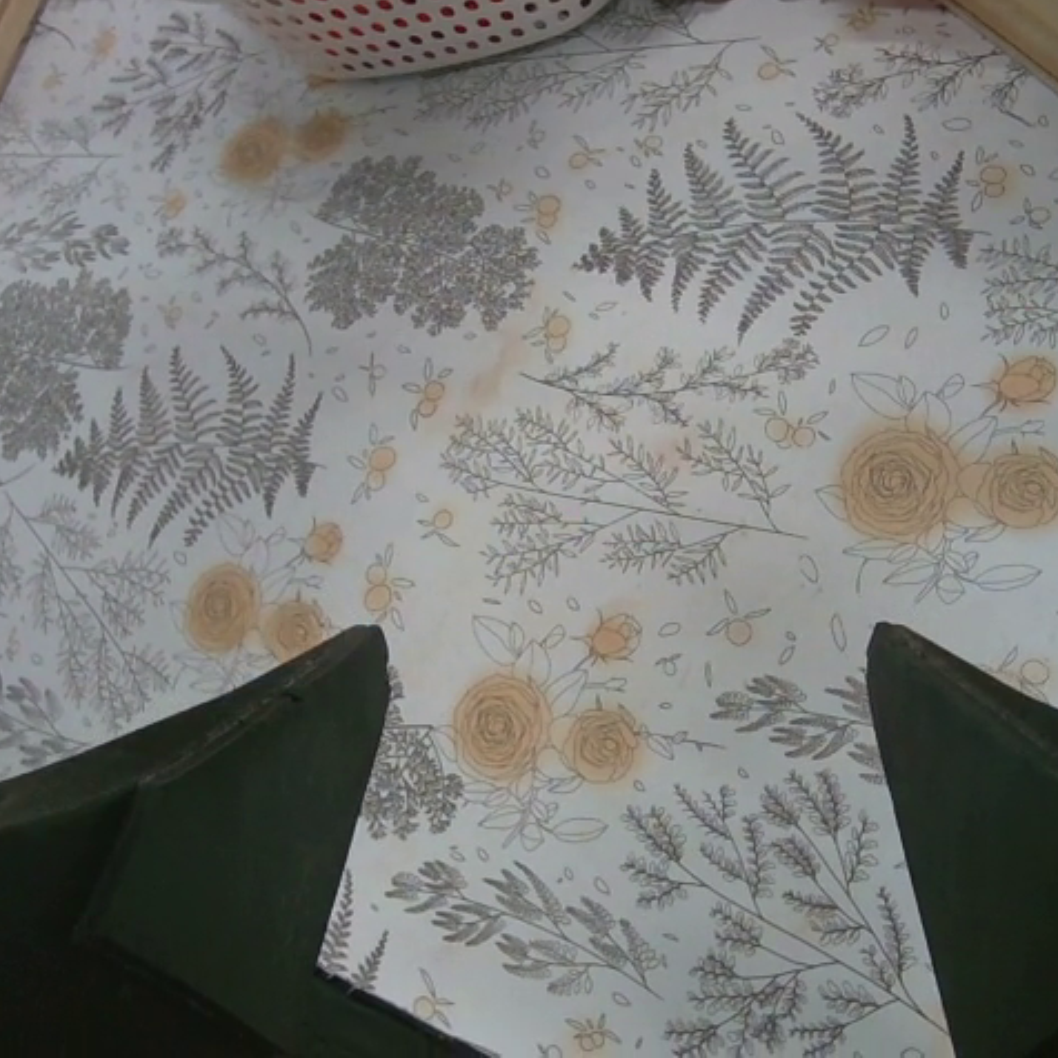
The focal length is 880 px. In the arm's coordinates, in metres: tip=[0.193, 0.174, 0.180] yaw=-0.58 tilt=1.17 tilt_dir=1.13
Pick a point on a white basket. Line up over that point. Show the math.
White basket: at (345, 34)
Going straight down, the gripper lands at: (782, 715)
Gap right in the image ≈ -0.171 m
Gap up in the image ≈ 0.296 m
Image right, in the arm's axes = (cos(yaw), sin(yaw)) = (cos(-0.58), sin(-0.58)) = (0.836, -0.548)
Image up, in the arm's axes = (-sin(yaw), cos(yaw)) = (0.548, 0.836)
Move = gap right × image right + gap up × image up = -0.171 × (0.836, -0.548) + 0.296 × (0.548, 0.836) = (0.019, 0.341) m
Target = tip + move = (0.193, 0.174) + (0.019, 0.341) = (0.212, 0.515) m
Distance to move = √(0.019² + 0.341²) = 0.342 m
Lined up before moving (within 0.02 m)? 0.342 ≥ 0.02, so no
